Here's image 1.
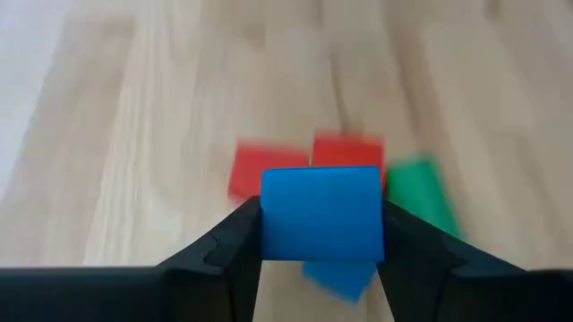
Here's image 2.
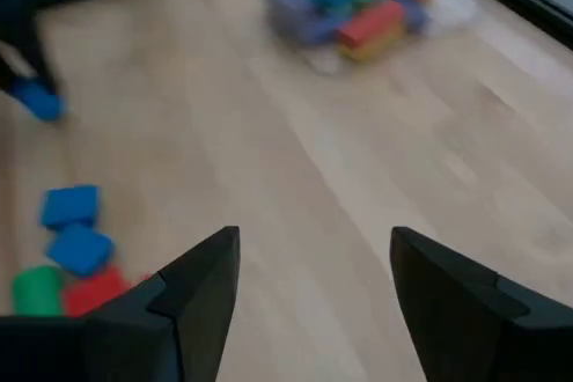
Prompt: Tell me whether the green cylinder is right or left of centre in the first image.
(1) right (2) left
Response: 1

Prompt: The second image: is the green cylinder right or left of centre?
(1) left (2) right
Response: 1

